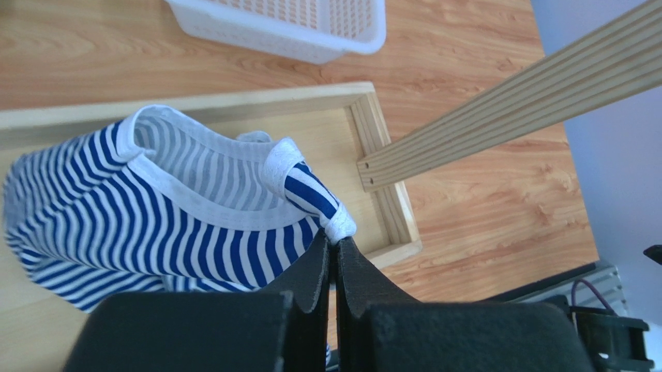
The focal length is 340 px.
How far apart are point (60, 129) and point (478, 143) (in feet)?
1.23

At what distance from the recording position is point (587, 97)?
216 mm

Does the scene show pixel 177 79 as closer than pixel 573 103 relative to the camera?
No

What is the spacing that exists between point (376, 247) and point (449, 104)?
0.984 ft

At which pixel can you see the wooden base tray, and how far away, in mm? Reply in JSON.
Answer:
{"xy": [376, 129], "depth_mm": 444}

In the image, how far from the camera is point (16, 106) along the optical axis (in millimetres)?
318

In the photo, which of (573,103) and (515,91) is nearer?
(573,103)

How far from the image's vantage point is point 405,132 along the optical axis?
53.0cm

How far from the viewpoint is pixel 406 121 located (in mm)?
536

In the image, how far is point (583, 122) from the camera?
72.8 cm

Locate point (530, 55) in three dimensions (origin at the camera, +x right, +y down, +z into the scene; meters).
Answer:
(0.431, -0.295, 0.734)

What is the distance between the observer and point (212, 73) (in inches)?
16.17

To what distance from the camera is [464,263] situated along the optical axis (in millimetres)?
531

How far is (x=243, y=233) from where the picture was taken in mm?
179

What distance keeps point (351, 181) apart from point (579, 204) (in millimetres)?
552

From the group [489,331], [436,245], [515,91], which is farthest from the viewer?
[436,245]

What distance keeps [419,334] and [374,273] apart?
0.203 ft

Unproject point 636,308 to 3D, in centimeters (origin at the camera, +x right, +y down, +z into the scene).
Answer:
(61.7, 24.4, 68.1)
